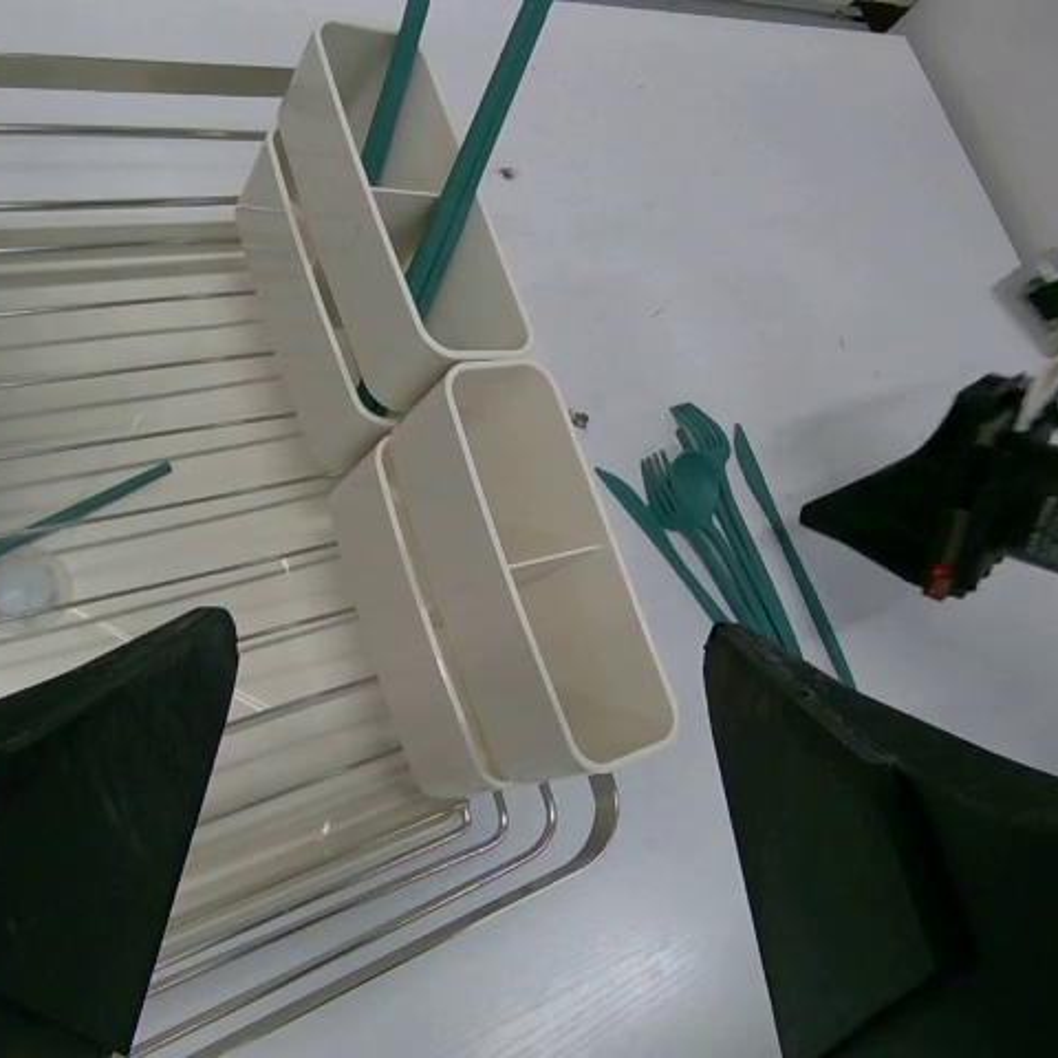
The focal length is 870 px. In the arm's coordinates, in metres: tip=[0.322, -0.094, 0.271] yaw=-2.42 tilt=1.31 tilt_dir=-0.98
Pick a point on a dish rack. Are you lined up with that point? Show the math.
Dish rack: pixel (76, 325)
Where the gripper would land if it went straight down: (237, 782)
Offset right in the image ~ -0.095 m
Offset up in the image ~ 0.190 m
Image right, in the arm's axes = (cos(yaw), sin(yaw)) = (cos(-2.42), sin(-2.42)) = (-0.751, -0.661)
Image up, in the arm's axes = (-sin(yaw), cos(yaw)) = (0.661, -0.751)
Move = offset right * image right + offset up * image up = -0.095 * (-0.751, -0.661) + 0.190 * (0.661, -0.751) = (0.197, -0.080) m
Target = tip + move = (0.322, -0.094) + (0.197, -0.080) = (0.519, -0.174) m
Distance to move = sqrt(0.197**2 + (-0.080)**2) = 0.213 m
Lined up (within 0.02 m)? 0.213 >= 0.02, so no
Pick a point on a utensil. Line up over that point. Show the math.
Utensil: pixel (629, 501)
Where the gripper would land if it went straight down: (237, 782)
Offset right in the image ~ 0.204 m
Offset up in the image ~ 0.173 m
Image right, in the arm's axes = (cos(yaw), sin(yaw)) = (cos(-2.42), sin(-2.42)) = (-0.751, -0.661)
Image up, in the arm's axes = (-sin(yaw), cos(yaw)) = (0.661, -0.751)
Move = offset right * image right + offset up * image up = 0.204 * (-0.751, -0.661) + 0.173 * (0.661, -0.751) = (-0.039, -0.265) m
Target = tip + move = (0.322, -0.094) + (-0.039, -0.265) = (0.283, -0.359) m
Distance to move = sqrt((-0.039)**2 + (-0.265)**2) = 0.268 m
Lined up already (within 0.02 m)? 0.268 >= 0.02, so no
